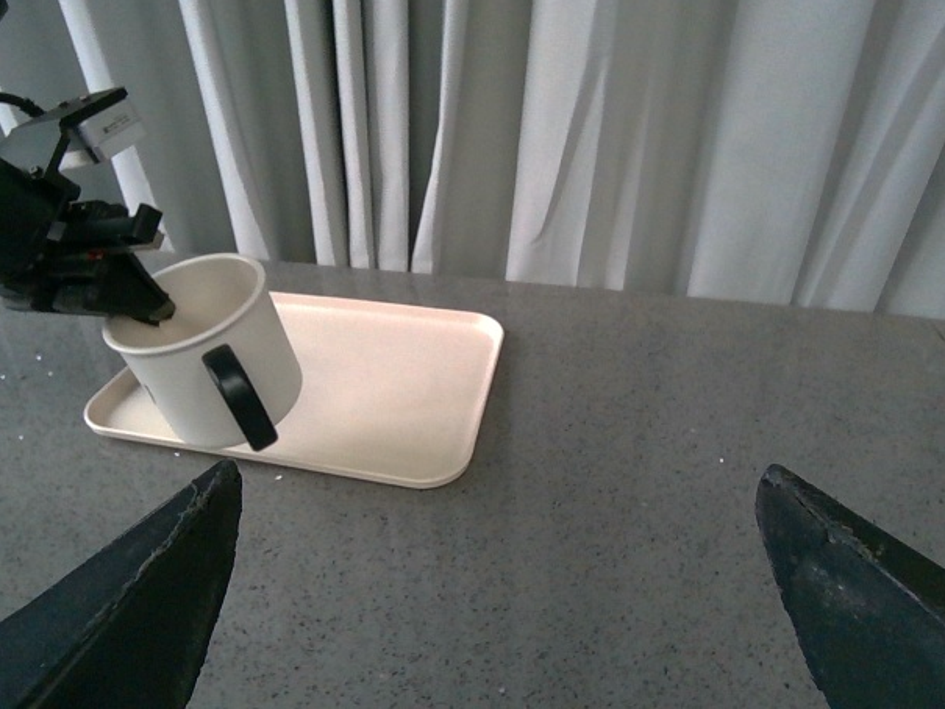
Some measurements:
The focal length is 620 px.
- Looking at this frame, how far are the fingertips from the mug in mm? Roughly is fine.
- 277 millimetres.
- How far ahead, along the approach direction, is the handle from the gripper fingers in mm? Roughly is fine.
- 204 millimetres.
- Tell me the gap between the fingertips and the plate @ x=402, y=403. Report lengths in mm. Roughly is fine.
- 402 millimetres.
- Should the TCP slide left or right to align with the handle?
- Left.
